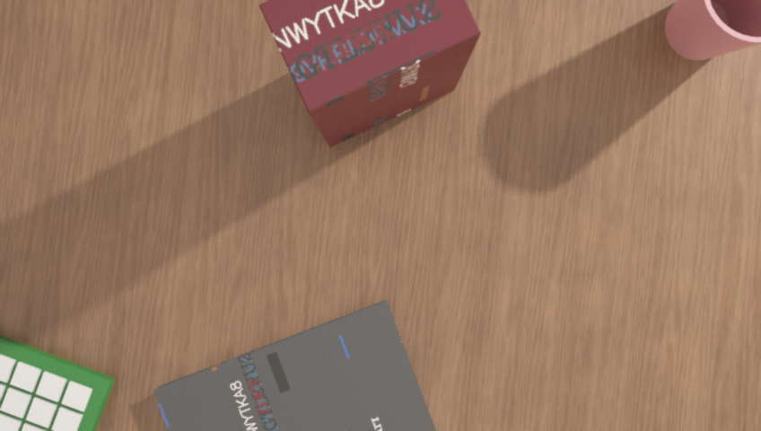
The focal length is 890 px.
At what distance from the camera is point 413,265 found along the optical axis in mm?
634

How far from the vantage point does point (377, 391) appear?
0.618 meters

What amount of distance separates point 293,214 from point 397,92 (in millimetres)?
151

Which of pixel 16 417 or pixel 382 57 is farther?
pixel 16 417

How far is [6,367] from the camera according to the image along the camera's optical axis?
61.7cm

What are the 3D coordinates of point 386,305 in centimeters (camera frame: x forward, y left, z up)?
(61.9, -0.4, -6.2)

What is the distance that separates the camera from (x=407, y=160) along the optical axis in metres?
0.636

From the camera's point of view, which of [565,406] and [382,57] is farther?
[565,406]

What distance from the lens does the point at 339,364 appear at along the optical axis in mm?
618

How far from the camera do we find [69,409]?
0.619 meters

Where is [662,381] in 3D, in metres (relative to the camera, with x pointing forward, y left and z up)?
(0.631, -0.199, -0.117)

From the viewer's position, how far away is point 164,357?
0.633 metres

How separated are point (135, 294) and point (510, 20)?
12.98 inches

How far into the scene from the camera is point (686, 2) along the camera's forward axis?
1.876 feet

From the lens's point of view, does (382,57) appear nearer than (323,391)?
Yes

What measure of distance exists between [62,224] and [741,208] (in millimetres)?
482

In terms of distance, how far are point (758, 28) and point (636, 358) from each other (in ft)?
0.780

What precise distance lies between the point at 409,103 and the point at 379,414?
0.214 meters

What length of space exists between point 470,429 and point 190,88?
31.3 cm

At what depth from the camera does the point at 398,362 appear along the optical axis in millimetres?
618

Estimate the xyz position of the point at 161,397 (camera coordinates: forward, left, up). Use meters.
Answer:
(0.619, 0.152, -0.126)
